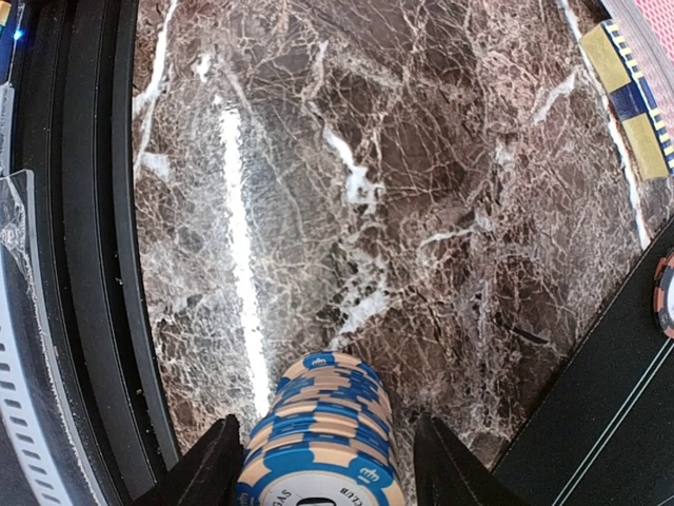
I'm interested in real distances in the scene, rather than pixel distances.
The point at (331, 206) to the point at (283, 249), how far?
They're about 2.2 centimetres apart.
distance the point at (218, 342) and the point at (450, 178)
It comes to 10.0 centimetres.
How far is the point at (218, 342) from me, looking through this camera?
Depth: 12.5 centimetres.
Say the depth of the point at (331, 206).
Depth: 11.9 centimetres.
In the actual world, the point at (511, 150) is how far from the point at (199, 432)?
About 16.1 centimetres apart.
